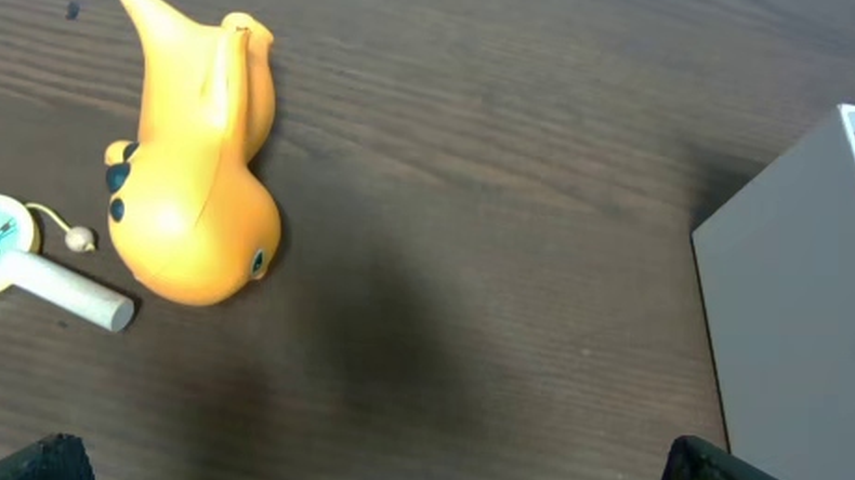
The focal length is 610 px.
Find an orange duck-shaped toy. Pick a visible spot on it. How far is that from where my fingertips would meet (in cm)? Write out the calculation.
Where the fingertips would meet: at (360, 467), depth: about 9.5 cm
Orange duck-shaped toy: at (196, 214), depth: about 22.0 cm
Ahead = object depth - fingertip depth = 22.0 - 9.5 = 12.5 cm
Right of the fingertips: about -6.1 cm
Down from the fingertips: about -4.8 cm
Distance = sqrt(ahead^2 + right^2 + down^2) = sqrt(12.5^2 + (-6.1)^2 + (-4.8)^2) = 14.7 cm
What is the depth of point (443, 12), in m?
0.391
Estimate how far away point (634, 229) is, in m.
0.326
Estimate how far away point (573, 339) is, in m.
0.288
